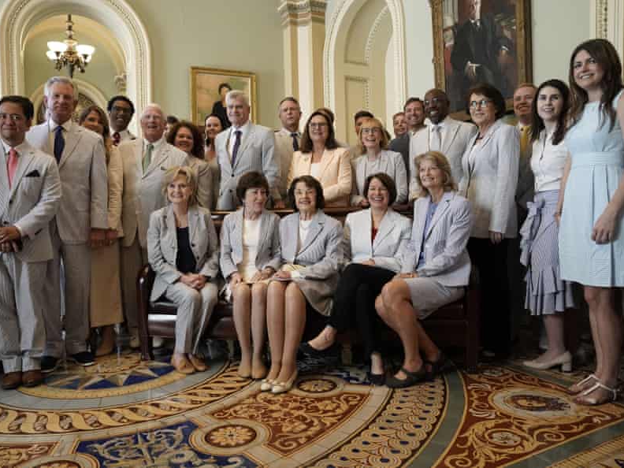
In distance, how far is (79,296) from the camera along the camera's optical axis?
11.8ft

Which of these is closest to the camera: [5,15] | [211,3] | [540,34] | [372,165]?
[372,165]

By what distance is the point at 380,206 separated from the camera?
355 cm

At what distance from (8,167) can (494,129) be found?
122 inches

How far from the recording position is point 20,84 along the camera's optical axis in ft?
24.7

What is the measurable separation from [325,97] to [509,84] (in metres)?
3.96

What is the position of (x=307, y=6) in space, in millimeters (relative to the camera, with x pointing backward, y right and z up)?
(-8884, -76, 3878)

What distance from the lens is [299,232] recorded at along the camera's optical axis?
3591mm

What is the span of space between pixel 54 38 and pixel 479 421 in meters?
14.3

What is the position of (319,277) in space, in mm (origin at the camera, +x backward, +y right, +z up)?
(-3325, 47, -279)

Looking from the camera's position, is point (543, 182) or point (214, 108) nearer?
point (543, 182)

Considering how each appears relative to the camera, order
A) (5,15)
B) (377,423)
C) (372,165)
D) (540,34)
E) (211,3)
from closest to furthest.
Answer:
(377,423) → (372,165) → (540,34) → (5,15) → (211,3)

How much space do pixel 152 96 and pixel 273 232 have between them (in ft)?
18.2

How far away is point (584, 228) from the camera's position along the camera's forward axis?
2719 millimetres

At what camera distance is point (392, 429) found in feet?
8.17

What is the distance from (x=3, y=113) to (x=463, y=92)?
187 inches

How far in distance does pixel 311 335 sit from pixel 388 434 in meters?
1.01

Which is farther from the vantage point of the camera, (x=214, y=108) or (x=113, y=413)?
(x=214, y=108)

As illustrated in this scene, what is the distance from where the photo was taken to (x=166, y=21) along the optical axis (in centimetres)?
836

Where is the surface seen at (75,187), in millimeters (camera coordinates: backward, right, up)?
(-3530, -1626, 322)

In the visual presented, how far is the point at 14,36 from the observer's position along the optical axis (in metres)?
7.50

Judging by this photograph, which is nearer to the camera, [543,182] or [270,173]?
[543,182]

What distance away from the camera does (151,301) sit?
362 cm
